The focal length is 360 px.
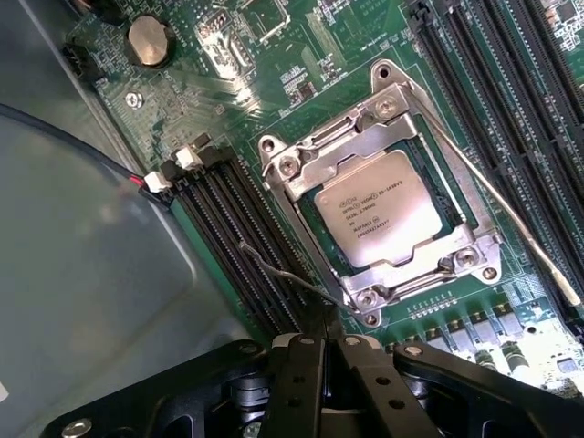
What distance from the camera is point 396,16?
0.136 metres

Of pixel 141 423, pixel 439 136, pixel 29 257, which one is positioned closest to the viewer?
pixel 141 423

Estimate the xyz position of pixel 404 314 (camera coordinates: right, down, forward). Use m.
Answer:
(0.053, 0.043, 0.169)

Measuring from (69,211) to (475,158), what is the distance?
16.0 centimetres

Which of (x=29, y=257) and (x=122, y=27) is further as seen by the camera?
(x=122, y=27)

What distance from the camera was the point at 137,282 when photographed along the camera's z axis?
0.492 feet

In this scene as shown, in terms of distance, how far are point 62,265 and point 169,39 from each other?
105 mm

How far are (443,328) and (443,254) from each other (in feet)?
0.132

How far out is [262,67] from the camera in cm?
15.4

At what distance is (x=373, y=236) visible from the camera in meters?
0.154

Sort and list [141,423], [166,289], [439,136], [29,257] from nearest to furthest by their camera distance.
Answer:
[141,423] → [29,257] → [439,136] → [166,289]

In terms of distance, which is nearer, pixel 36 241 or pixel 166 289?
pixel 36 241

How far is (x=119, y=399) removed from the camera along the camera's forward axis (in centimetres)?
8.2

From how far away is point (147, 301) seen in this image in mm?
150

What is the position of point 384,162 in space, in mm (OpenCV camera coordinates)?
(37, -24, 144)

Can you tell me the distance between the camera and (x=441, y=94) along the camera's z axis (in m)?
0.138

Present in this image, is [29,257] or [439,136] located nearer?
[29,257]

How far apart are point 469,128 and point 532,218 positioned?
0.143ft

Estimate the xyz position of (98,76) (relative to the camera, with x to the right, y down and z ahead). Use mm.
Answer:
(-93, -71, 171)

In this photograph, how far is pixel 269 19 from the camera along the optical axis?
148 mm

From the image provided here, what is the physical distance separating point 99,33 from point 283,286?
0.149 metres

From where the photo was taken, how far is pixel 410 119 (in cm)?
13.8

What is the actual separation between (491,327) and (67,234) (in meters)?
0.176
